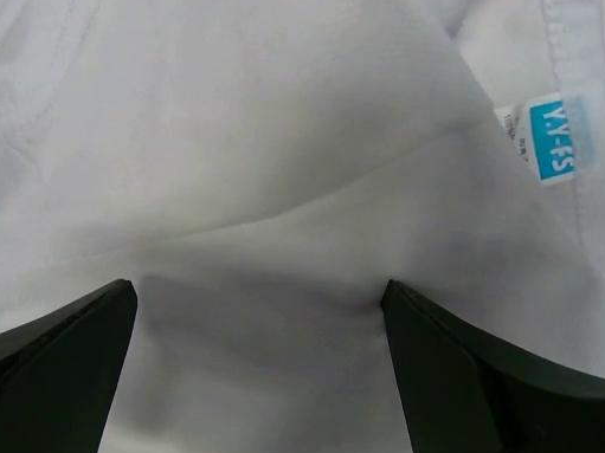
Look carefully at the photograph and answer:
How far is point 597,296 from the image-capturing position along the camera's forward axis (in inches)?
5.47

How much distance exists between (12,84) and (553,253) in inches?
7.33

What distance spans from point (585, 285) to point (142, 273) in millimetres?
139

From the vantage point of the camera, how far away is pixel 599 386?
0.230 feet

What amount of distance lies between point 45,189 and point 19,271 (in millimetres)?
33

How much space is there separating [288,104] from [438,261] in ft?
0.214

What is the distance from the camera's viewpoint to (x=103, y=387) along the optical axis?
0.391ft

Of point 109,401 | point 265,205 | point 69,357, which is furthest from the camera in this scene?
point 265,205

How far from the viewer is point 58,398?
0.309ft

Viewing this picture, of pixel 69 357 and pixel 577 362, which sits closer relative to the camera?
pixel 69 357

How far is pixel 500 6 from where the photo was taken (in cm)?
13.0

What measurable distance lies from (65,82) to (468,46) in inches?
5.09

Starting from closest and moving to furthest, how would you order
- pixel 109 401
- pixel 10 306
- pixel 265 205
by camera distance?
pixel 109 401, pixel 265 205, pixel 10 306

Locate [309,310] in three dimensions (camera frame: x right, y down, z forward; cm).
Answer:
(0.2, 2.8, 15.1)

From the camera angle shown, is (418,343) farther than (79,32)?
No

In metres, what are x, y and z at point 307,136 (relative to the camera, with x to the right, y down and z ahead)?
(0.001, -0.027, 0.139)

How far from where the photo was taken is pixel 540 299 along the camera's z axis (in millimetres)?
141

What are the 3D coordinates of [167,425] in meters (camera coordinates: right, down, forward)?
(-0.049, 0.072, 0.162)

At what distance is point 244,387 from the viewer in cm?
15.7

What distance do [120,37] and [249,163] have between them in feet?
0.200

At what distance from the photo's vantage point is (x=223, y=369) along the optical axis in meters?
0.157

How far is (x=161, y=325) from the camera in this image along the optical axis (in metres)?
0.158

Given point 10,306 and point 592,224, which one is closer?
point 592,224
